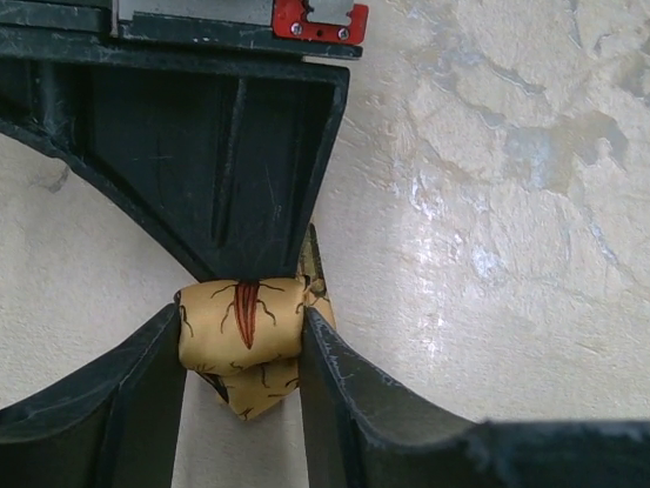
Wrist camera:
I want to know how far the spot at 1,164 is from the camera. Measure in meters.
Roughly 0.165 meters from the viewpoint.
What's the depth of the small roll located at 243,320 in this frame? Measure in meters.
Estimated at 0.131 meters.
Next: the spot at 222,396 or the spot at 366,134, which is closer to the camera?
The spot at 222,396 is nearer the lens.
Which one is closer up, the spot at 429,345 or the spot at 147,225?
Looks like the spot at 147,225.
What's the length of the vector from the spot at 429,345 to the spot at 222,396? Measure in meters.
Just about 0.072 meters.
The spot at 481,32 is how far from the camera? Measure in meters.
Its depth is about 0.201 meters.
